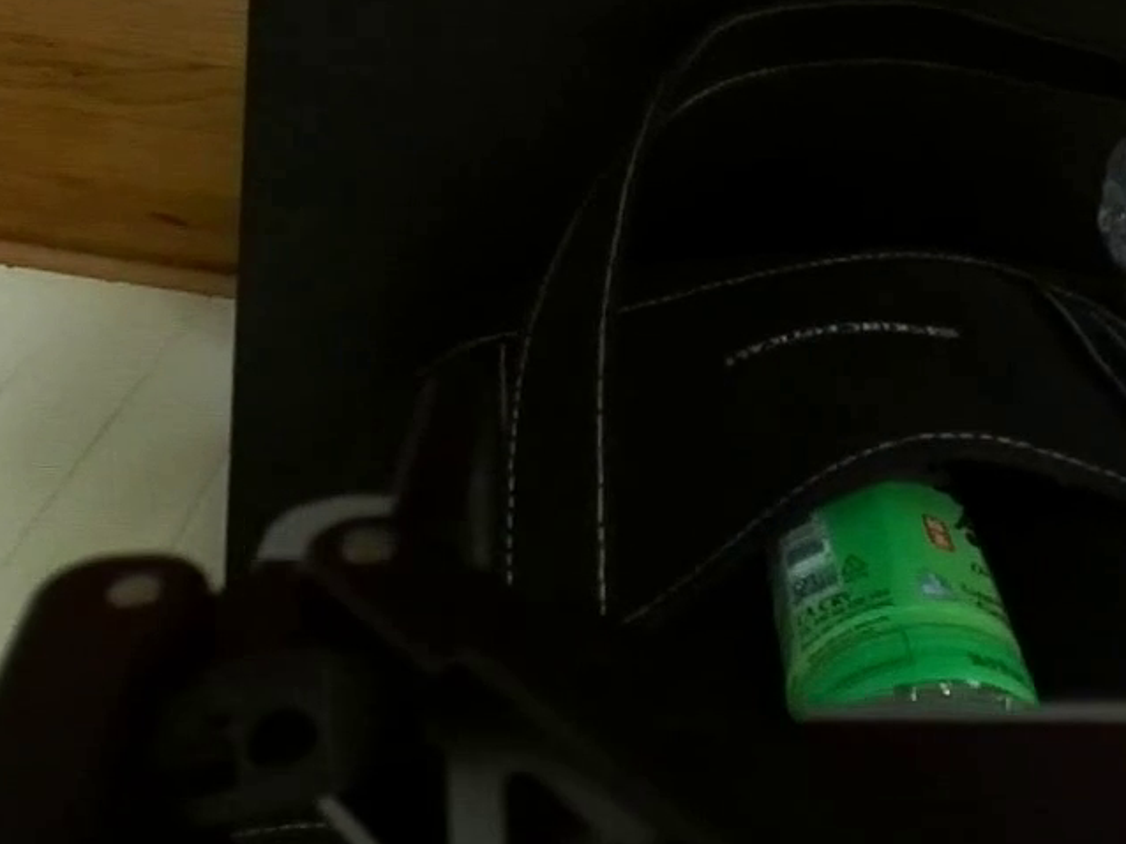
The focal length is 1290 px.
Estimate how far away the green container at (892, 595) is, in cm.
36.7
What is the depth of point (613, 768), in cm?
8.2
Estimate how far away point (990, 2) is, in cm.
54.9
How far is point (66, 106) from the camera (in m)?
1.049
